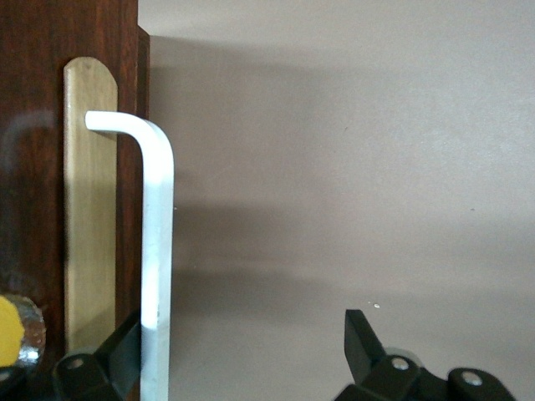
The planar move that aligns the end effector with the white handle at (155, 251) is 0.033 m left and 0.048 m up.
